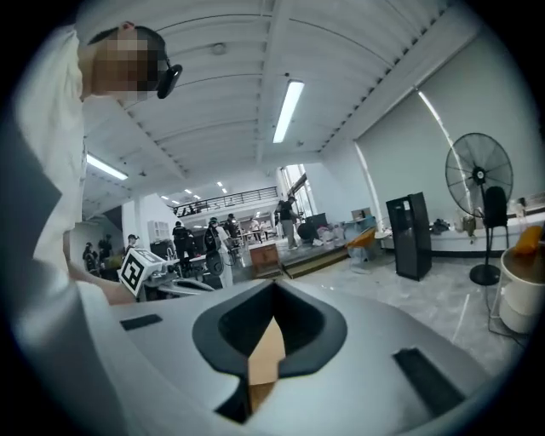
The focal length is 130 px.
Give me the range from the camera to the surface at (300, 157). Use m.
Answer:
3.69 m
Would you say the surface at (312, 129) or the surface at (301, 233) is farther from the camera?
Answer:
the surface at (301, 233)
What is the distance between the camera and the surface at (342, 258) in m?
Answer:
2.73 m
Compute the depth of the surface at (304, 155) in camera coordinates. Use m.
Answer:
3.71 m
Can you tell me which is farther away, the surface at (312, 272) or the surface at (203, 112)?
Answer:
the surface at (312, 272)
